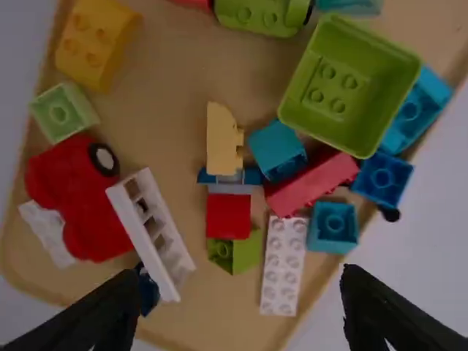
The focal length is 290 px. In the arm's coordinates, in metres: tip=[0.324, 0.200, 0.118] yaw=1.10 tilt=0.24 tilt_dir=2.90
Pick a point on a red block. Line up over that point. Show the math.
Red block: pixel (229, 215)
Going straight down, the gripper lands at: (250, 188)
Offset right in the picture ≈ -0.015 m
Offset up in the picture ≈ -0.020 m
Picture right, in the arm's axes = (cos(yaw), sin(yaw)) = (cos(1.10), sin(1.10)) = (0.454, 0.891)
Picture up, in the arm's axes = (-sin(yaw), cos(yaw)) = (-0.891, 0.454)
Move = offset right · picture right + offset up · picture up = -0.015 · (0.454, 0.891) + (-0.020) · (-0.891, 0.454) = (0.011, -0.022) m
Goal = tip + move = (0.324, 0.200) + (0.011, -0.022) = (0.335, 0.178) m
Distance to move = √(0.011² + (-0.022)²) = 0.025 m
Lined up already (within 0.02 m)? 0.025 ≥ 0.02, so no
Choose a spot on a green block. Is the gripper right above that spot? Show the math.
Green block: pixel (235, 252)
Going straight down, the gripper lands at: (250, 188)
Offset right in the picture ≈ -0.011 m
Offset up in the picture ≈ -0.049 m
Picture right, in the arm's axes = (cos(yaw), sin(yaw)) = (cos(1.10), sin(1.10)) = (0.454, 0.891)
Picture up, in the arm's axes = (-sin(yaw), cos(yaw)) = (-0.891, 0.454)
Move = offset right · picture right + offset up · picture up = -0.011 · (0.454, 0.891) + (-0.049) · (-0.891, 0.454) = (0.039, -0.032) m
Goal = tip + move = (0.324, 0.200) + (0.039, -0.032) = (0.363, 0.168) m
Distance to move = √(0.039² + (-0.032)²) = 0.050 m
Lined up (within 0.02 m)? 0.050 ≥ 0.02, so no
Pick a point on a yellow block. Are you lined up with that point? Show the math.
Yellow block: pixel (96, 40)
Going straight down, the gripper lands at: (250, 188)
Offset right in the picture ≈ -0.103 m
Offset up in the picture ≈ 0.103 m
Picture right, in the arm's axes = (cos(yaw), sin(yaw)) = (cos(1.10), sin(1.10)) = (0.454, 0.891)
Picture up, in the arm's axes = (-sin(yaw), cos(yaw)) = (-0.891, 0.454)
Move = offset right · picture right + offset up · picture up = -0.103 · (0.454, 0.891) + 0.103 · (-0.891, 0.454) = (-0.139, -0.045) m
Goal = tip + move = (0.324, 0.200) + (-0.139, -0.045) = (0.185, 0.155) m
Distance to move = √((-0.139)² + (-0.045)²) = 0.146 m
Lined up (within 0.02 m)? 0.146 ≥ 0.02, so no
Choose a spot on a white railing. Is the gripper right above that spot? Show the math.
White railing: pixel (150, 234)
Going straight down, the gripper lands at: (250, 188)
Offset right in the picture ≈ -0.073 m
Offset up in the picture ≈ -0.033 m
Picture right, in the arm's axes = (cos(yaw), sin(yaw)) = (cos(1.10), sin(1.10)) = (0.454, 0.891)
Picture up, in the arm's axes = (-sin(yaw), cos(yaw)) = (-0.891, 0.454)
Move = offset right · picture right + offset up · picture up = -0.073 · (0.454, 0.891) + (-0.033) · (-0.891, 0.454) = (-0.004, -0.080) m
Goal = tip + move = (0.324, 0.200) + (-0.004, -0.080) = (0.320, 0.120) m
Distance to move = √((-0.004)² + (-0.080)²) = 0.080 m
Lined up (within 0.02 m)? 0.080 ≥ 0.02, so no
